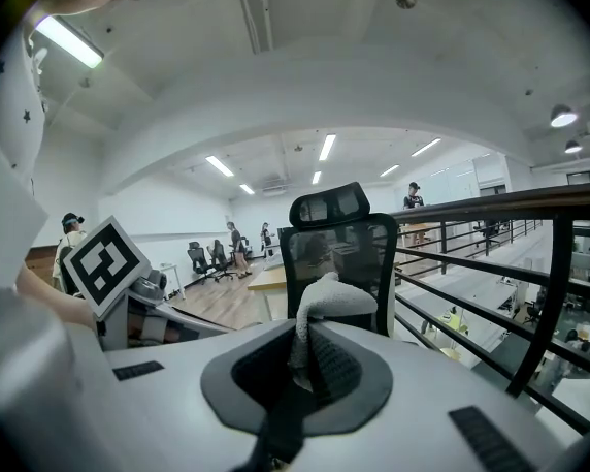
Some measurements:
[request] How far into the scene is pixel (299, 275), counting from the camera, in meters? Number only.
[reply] 0.689
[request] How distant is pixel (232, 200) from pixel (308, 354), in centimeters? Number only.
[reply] 604.9
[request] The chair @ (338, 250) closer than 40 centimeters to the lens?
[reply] Nope.
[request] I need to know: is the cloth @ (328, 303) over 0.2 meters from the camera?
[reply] Nope.
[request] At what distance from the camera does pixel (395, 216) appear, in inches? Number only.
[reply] 32.6
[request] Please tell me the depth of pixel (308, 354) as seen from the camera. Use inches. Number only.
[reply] 3.6
